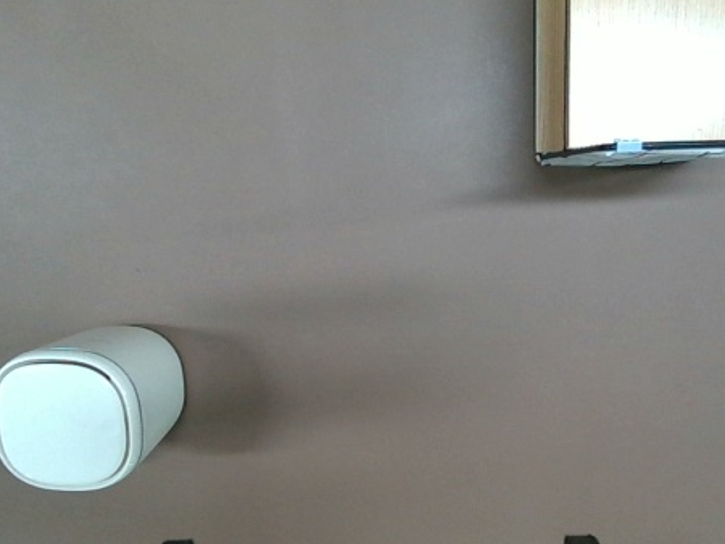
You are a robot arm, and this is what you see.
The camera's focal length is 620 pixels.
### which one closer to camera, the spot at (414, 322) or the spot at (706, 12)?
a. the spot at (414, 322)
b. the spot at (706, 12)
b. the spot at (706, 12)

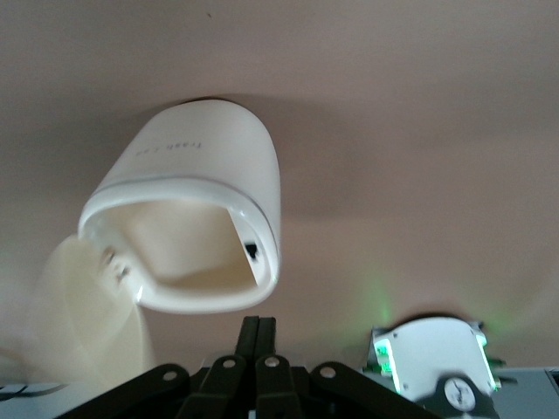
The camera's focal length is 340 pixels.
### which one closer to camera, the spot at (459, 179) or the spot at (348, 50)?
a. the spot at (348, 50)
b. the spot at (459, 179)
a. the spot at (348, 50)

